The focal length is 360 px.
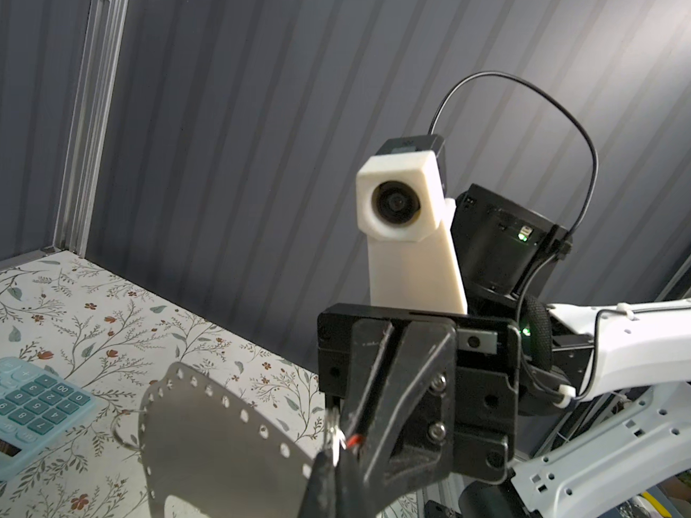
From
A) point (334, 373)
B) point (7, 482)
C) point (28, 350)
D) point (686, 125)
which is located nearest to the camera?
point (334, 373)

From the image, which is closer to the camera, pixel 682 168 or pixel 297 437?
pixel 297 437

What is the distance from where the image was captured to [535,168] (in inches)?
22.70

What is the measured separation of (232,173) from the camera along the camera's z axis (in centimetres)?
62.7

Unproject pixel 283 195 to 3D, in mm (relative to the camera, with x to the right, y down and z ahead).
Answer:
(-111, -104, 627)

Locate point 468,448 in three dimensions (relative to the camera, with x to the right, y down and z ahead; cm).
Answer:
(5.8, 8.4, 17.0)

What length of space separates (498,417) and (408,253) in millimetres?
84

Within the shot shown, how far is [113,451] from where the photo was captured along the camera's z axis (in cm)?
38.0

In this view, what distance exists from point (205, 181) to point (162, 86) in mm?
159

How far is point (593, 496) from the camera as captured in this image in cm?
34.9

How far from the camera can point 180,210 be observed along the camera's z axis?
656 mm

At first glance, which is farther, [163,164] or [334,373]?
[163,164]

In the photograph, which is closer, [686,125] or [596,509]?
[596,509]

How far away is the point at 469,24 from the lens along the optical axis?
534 mm

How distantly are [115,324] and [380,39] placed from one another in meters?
0.575

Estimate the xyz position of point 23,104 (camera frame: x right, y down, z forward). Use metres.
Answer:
(-0.475, -0.212, 0.513)

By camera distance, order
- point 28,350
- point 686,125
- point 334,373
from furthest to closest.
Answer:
point 686,125
point 28,350
point 334,373

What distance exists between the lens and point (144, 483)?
1.206 feet

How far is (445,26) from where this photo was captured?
1.762ft

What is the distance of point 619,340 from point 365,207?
0.810 feet

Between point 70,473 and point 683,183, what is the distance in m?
0.876

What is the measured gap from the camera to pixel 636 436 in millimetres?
353

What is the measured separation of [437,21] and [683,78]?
0.353m
